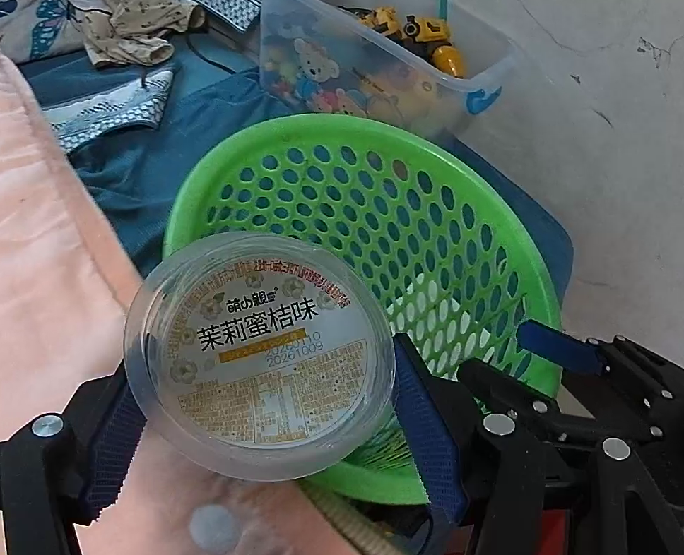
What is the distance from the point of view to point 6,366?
0.161 metres

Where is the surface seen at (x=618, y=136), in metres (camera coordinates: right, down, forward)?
(0.535, -0.240, 0.669)

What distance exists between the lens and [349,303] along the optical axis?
0.117 meters

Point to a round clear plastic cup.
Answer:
[261, 354]

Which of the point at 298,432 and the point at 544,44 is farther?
the point at 544,44

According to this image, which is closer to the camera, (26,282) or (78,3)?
(26,282)

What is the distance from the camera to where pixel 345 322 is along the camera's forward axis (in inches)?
4.55

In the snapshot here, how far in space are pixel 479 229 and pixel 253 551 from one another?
0.284 m

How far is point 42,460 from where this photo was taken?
2.30 inches

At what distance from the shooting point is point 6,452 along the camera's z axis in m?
0.057

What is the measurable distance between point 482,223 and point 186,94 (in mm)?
628

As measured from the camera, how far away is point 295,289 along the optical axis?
11.7 cm

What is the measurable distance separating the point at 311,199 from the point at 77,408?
11.91 inches

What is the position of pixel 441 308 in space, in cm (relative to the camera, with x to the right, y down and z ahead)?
(9.2, 2.9, 39.3)

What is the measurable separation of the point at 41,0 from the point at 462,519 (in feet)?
3.558

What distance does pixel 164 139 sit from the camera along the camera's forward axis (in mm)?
649

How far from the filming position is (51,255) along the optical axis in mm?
196

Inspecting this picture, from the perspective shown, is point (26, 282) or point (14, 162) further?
point (14, 162)
